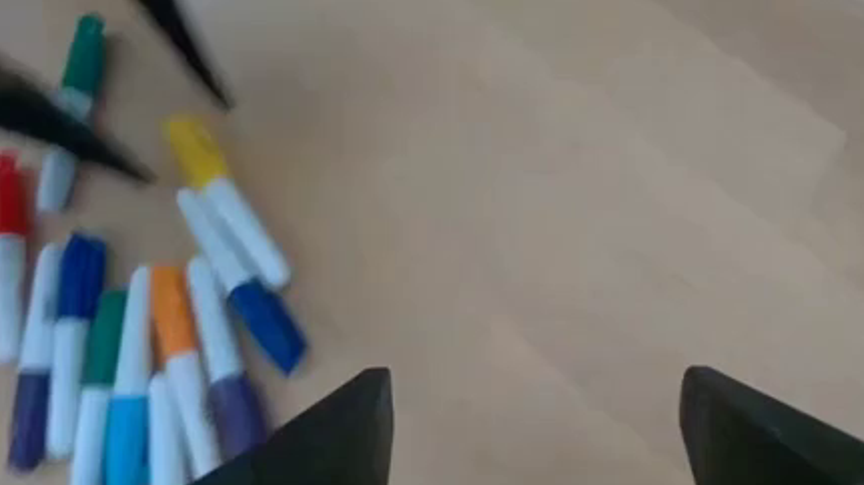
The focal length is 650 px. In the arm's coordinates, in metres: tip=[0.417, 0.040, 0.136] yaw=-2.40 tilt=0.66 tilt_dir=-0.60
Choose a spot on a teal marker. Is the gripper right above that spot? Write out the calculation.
Teal marker: pixel (83, 73)
Where the gripper would land: (583, 438)
Error right in the picture: about -0.203 m
Error up in the picture: about 0.150 m
Picture right, in the arm's axes = (cos(yaw), sin(yaw)) = (cos(-2.40), sin(-2.40)) = (-0.737, -0.675)
Picture up, in the arm's axes = (-sin(yaw), cos(yaw)) = (0.675, -0.737)
Move = error right * picture right + error up * picture up = -0.203 * (-0.737, -0.675) + 0.150 * (0.675, -0.737) = (0.251, 0.026) m
New position = tip + move = (0.417, 0.040) + (0.251, 0.026) = (0.668, 0.066) m
Distance to move = sqrt(0.251^2 + 0.026^2) = 0.252 m
Lined up (within 0.02 m)? 0.252 >= 0.02, so no
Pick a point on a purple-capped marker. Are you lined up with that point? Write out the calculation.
Purple-capped marker: pixel (235, 403)
Where the gripper would land: (583, 438)
Error right in the picture: about -0.124 m
Error up in the picture: about 0.012 m
Picture right, in the arm's axes = (cos(yaw), sin(yaw)) = (cos(-2.40), sin(-2.40)) = (-0.737, -0.675)
Picture up, in the arm's axes = (-sin(yaw), cos(yaw)) = (0.675, -0.737)
Move = error right * picture right + error up * picture up = -0.124 * (-0.737, -0.675) + 0.012 * (0.675, -0.737) = (0.099, 0.075) m
New position = tip + move = (0.417, 0.040) + (0.099, 0.075) = (0.516, 0.115) m
Distance to move = sqrt(0.099^2 + 0.075^2) = 0.124 m
Lined up (within 0.02 m)? 0.124 >= 0.02, so no
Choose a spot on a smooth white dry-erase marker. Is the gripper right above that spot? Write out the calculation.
Smooth white dry-erase marker: pixel (83, 251)
Where the gripper would land: (583, 438)
Error right in the picture: about -0.192 m
Error up in the picture: about 0.072 m
Picture right, in the arm's axes = (cos(yaw), sin(yaw)) = (cos(-2.40), sin(-2.40)) = (-0.737, -0.675)
Picture up, in the arm's axes = (-sin(yaw), cos(yaw)) = (0.675, -0.737)
Move = error right * picture right + error up * picture up = -0.192 * (-0.737, -0.675) + 0.072 * (0.675, -0.737) = (0.190, 0.077) m
New position = tip + move = (0.417, 0.040) + (0.190, 0.077) = (0.607, 0.117) m
Distance to move = sqrt(0.190^2 + 0.077^2) = 0.205 m
Lined up (within 0.02 m)? 0.205 >= 0.02, so no
